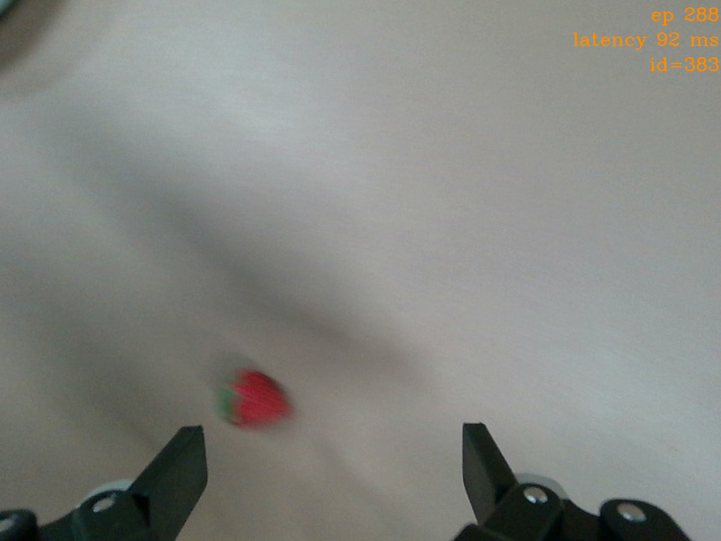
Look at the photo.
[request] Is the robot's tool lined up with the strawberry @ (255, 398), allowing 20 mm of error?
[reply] no
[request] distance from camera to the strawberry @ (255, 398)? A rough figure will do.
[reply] 236 mm
